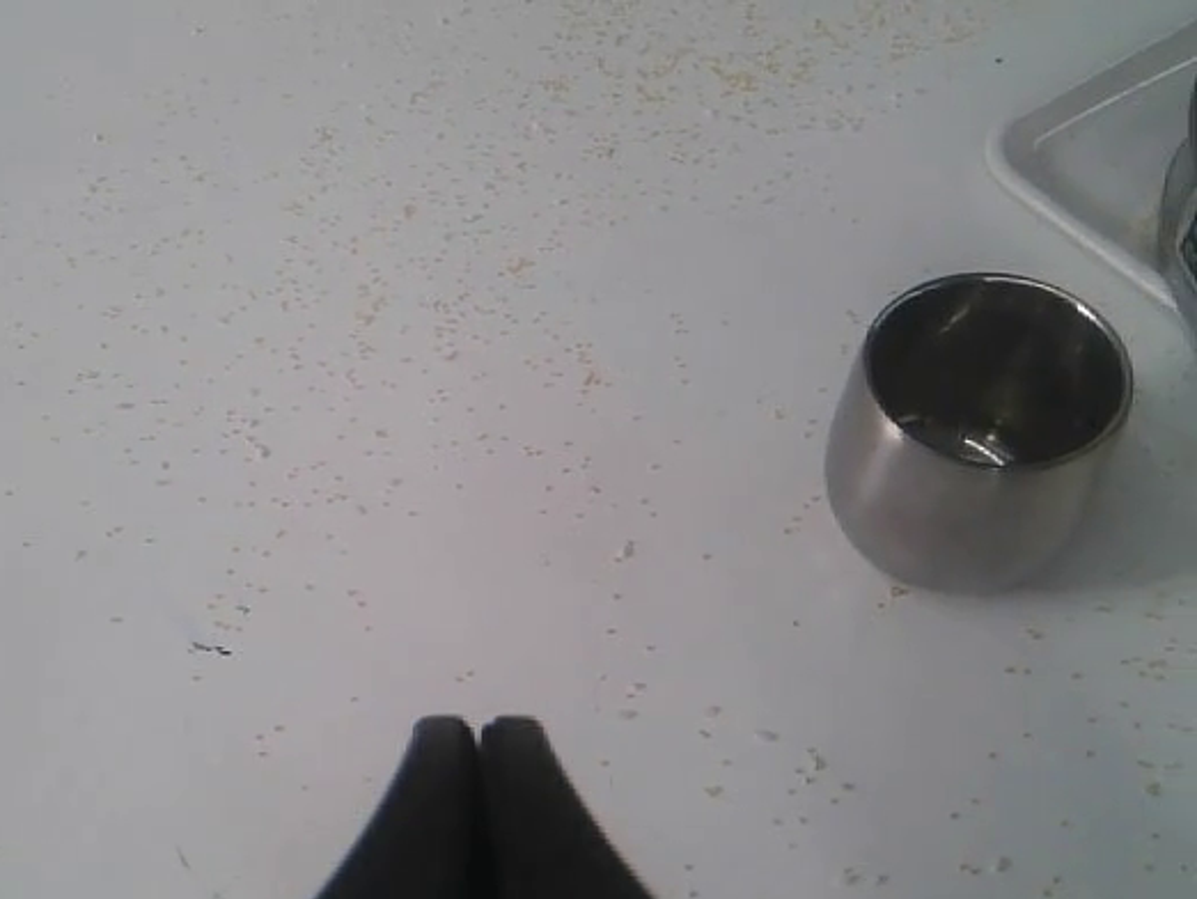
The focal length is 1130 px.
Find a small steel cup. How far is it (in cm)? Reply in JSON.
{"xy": [984, 402], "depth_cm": 34.3}
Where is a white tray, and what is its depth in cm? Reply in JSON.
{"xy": [1088, 159], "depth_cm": 43.0}
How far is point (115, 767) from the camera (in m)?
0.354
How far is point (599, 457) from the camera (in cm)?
39.3
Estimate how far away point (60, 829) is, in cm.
34.6
